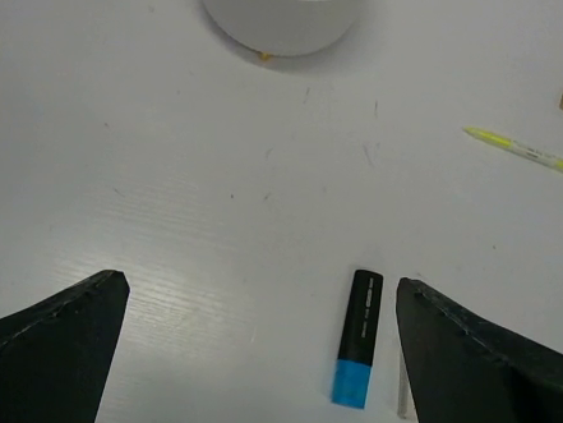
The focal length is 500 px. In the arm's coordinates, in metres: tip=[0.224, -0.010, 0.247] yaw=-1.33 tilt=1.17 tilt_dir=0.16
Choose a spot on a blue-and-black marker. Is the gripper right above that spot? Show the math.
Blue-and-black marker: at (356, 352)
Spot straight below the gripper: (206, 338)
Error right in the picture ≈ 0.112 m
Error up in the picture ≈ -0.009 m
Picture right, in the arm's axes = (cos(yaw), sin(yaw)) = (cos(-1.33), sin(-1.33)) = (0.238, -0.971)
Picture up, in the arm's axes = (-sin(yaw), cos(yaw)) = (0.971, 0.238)
Move = error right × picture right + error up × picture up = 0.112 × (0.238, -0.971) + (-0.009) × (0.971, 0.238) = (0.018, -0.111) m
New position = tip + move = (0.224, -0.010) + (0.018, -0.111) = (0.242, -0.121) m
Distance to move = √(0.018² + (-0.111)²) = 0.112 m
Lined up (within 0.02 m)? 0.112 ≥ 0.02, so no
